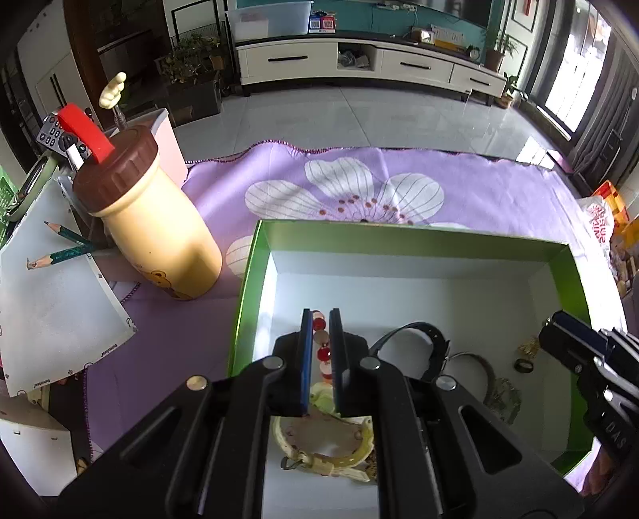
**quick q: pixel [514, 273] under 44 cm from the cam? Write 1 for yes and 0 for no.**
1

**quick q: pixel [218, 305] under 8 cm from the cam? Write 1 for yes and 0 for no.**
0

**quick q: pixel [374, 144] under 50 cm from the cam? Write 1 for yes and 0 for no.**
0

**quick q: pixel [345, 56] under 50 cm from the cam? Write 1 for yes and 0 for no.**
0

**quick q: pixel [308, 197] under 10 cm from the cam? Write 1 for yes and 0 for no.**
0

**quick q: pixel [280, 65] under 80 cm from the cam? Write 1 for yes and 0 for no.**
0

